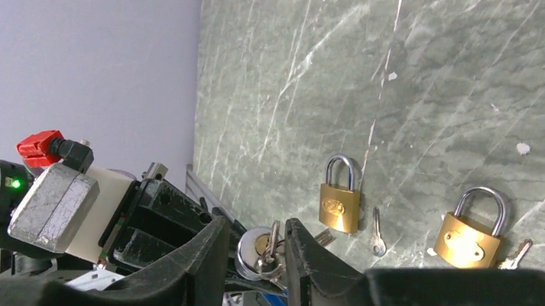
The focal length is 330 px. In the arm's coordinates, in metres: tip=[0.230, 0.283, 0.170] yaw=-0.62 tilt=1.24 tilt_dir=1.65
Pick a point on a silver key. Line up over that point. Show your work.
Silver key: pixel (378, 243)
Going straight down, the gripper lands at: (465, 202)
Error right in the picture ≈ -0.078 m
Error up in the picture ≈ -0.046 m
Picture right, in the arm's axes = (cos(yaw), sin(yaw)) = (cos(-0.62), sin(-0.62)) = (0.814, -0.581)
Picture up, in the arm's axes = (-sin(yaw), cos(yaw)) = (0.581, 0.814)
Move = error right × picture right + error up × picture up = -0.078 × (0.814, -0.581) + (-0.046) × (0.581, 0.814) = (-0.090, 0.008) m
Target = tip + move = (0.230, 0.283) + (-0.090, 0.008) = (0.140, 0.291) m
Length of the move = √((-0.090)² + 0.008²) = 0.090 m
Lined up before moving (within 0.02 m)? 0.090 ≥ 0.02, so no
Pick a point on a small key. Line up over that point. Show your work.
Small key: pixel (525, 247)
Going straight down, the gripper lands at: (465, 202)
Error right in the picture ≈ 0.035 m
Error up in the picture ≈ -0.023 m
Picture right, in the arm's axes = (cos(yaw), sin(yaw)) = (cos(-0.62), sin(-0.62)) = (0.814, -0.581)
Picture up, in the arm's axes = (-sin(yaw), cos(yaw)) = (0.581, 0.814)
Move = error right × picture right + error up × picture up = 0.035 × (0.814, -0.581) + (-0.023) × (0.581, 0.814) = (0.015, -0.039) m
Target = tip + move = (0.230, 0.283) + (0.015, -0.039) = (0.245, 0.244) m
Length of the move = √(0.015² + (-0.039)²) = 0.042 m
Lined up before moving (within 0.02 m)? 0.042 ≥ 0.02, so no
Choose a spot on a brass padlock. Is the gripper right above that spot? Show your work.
Brass padlock: pixel (466, 246)
Going straight down, the gripper lands at: (465, 202)
Error right in the picture ≈ 0.007 m
Error up in the picture ≈ -0.027 m
Picture right, in the arm's axes = (cos(yaw), sin(yaw)) = (cos(-0.62), sin(-0.62)) = (0.814, -0.581)
Picture up, in the arm's axes = (-sin(yaw), cos(yaw)) = (0.581, 0.814)
Move = error right × picture right + error up × picture up = 0.007 × (0.814, -0.581) + (-0.027) × (0.581, 0.814) = (-0.010, -0.026) m
Target = tip + move = (0.230, 0.283) + (-0.010, -0.026) = (0.220, 0.257) m
Length of the move = √((-0.010)² + (-0.026)²) = 0.028 m
Lined up (within 0.02 m)? 0.028 ≥ 0.02, so no
